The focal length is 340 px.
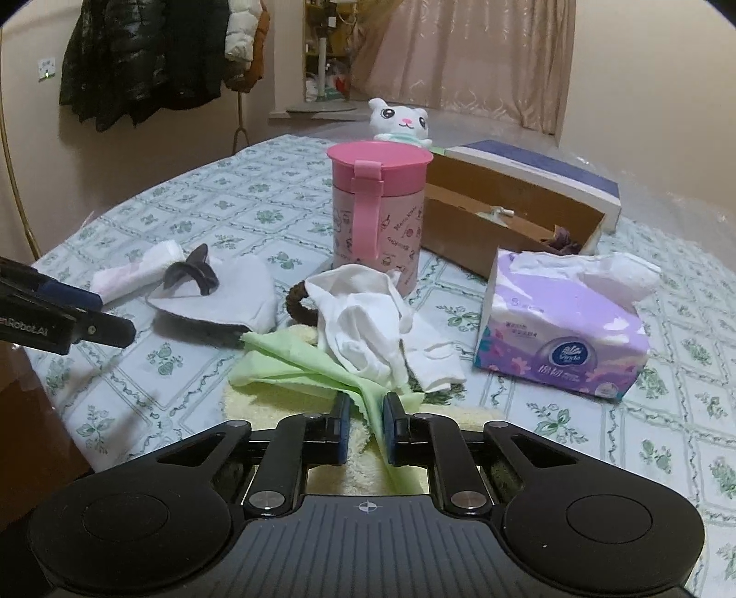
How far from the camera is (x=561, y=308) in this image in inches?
8.49

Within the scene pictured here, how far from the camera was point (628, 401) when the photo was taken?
0.224m

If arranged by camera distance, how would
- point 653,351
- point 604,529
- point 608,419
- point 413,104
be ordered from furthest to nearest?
point 413,104 > point 653,351 > point 608,419 > point 604,529

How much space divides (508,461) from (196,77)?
4.164ft

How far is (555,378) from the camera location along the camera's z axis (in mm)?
232

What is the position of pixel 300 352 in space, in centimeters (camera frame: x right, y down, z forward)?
(-3.6, 1.8, 18.1)

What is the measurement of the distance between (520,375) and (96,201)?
1554 mm

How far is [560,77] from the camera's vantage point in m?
1.331

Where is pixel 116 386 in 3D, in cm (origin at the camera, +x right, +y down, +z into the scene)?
(-21.2, 5.7, 23.0)

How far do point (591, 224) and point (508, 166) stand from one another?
21.2cm

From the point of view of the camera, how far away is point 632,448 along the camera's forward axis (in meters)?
0.190

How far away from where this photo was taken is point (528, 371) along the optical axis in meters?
0.239

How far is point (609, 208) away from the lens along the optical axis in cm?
46.7

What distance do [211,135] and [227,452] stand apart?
177.8 centimetres

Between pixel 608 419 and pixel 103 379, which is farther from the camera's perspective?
pixel 103 379

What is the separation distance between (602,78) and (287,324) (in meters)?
1.469

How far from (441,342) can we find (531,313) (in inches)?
2.95

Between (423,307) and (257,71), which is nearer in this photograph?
(423,307)

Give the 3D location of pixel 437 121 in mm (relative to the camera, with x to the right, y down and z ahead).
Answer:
(338, -948, 1442)

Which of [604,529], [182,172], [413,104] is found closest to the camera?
[604,529]

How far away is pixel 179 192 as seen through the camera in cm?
55.6

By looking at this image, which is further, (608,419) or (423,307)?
(423,307)

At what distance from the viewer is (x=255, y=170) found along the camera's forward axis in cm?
63.9
